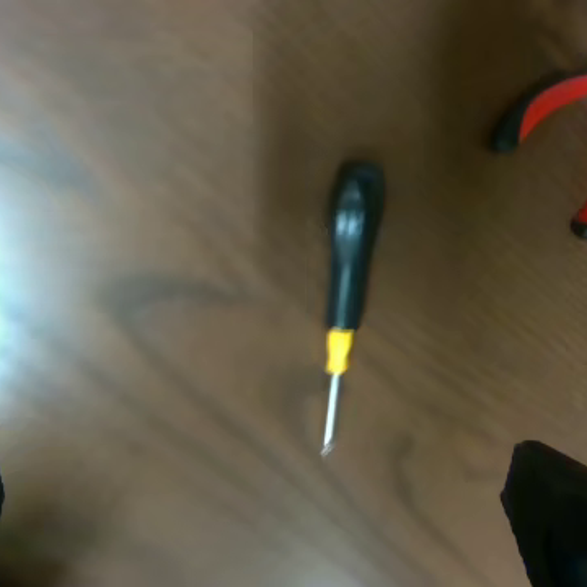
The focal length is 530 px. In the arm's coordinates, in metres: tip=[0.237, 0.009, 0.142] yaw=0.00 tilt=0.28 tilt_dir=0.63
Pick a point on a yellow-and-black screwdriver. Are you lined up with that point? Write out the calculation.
Yellow-and-black screwdriver: at (356, 214)
Spot straight below the gripper: (174, 283)
Offset right in the image ≈ 0.078 m
Offset up in the image ≈ 0.031 m
Image right, in the arm's axes = (cos(yaw), sin(yaw)) = (cos(0.00), sin(0.00)) = (1.000, 0.000)
Image up, in the arm's axes = (-sin(yaw), cos(yaw)) = (0.000, 1.000)
Move = offset right × image right + offset up × image up = 0.078 × (1.000, 0.000) + 0.031 × (0.000, 1.000) = (0.078, 0.031) m
Target = tip + move = (0.237, 0.009) + (0.078, 0.031) = (0.315, 0.040) m
Length of the move = √(0.078² + 0.031²) = 0.084 m
Lined up (within 0.02 m)? 0.084 ≥ 0.02, so no
